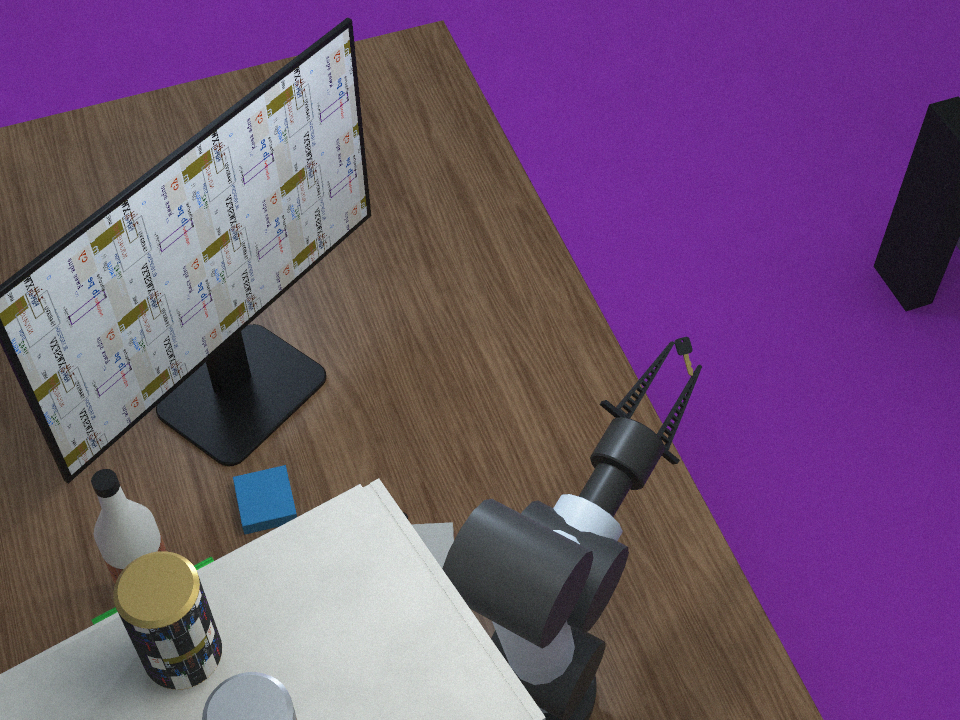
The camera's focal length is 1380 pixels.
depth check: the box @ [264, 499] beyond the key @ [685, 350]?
Yes.

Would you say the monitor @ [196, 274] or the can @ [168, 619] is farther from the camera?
monitor

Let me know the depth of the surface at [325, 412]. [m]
2.05

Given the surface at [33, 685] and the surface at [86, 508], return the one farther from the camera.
surface at [86, 508]

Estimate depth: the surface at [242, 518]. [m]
1.91

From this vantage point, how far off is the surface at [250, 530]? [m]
1.92

